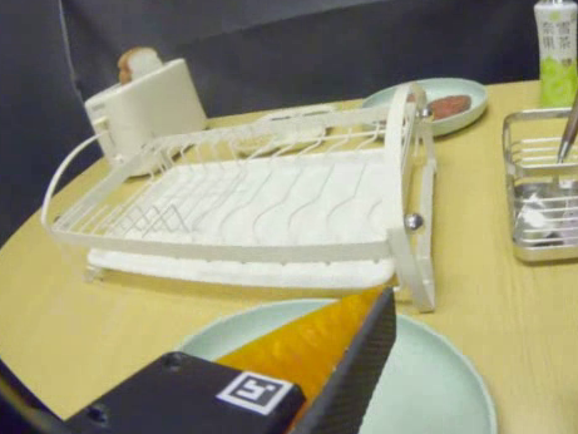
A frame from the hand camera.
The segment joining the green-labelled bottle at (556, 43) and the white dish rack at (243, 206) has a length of 44.8 cm.
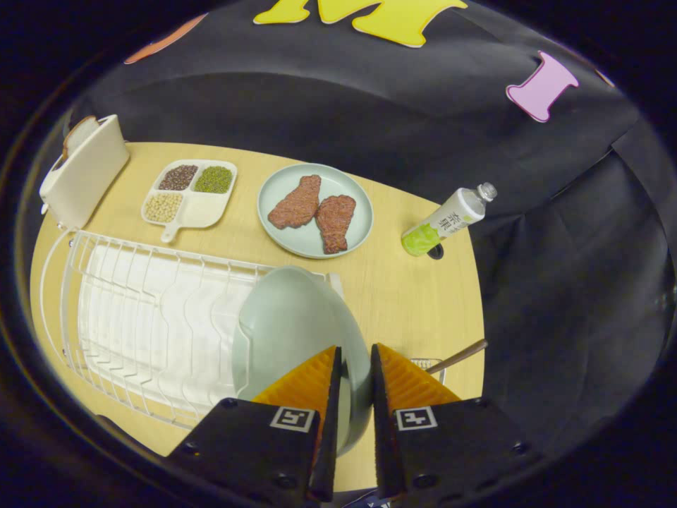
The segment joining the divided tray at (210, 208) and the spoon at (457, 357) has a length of 45.7 cm.
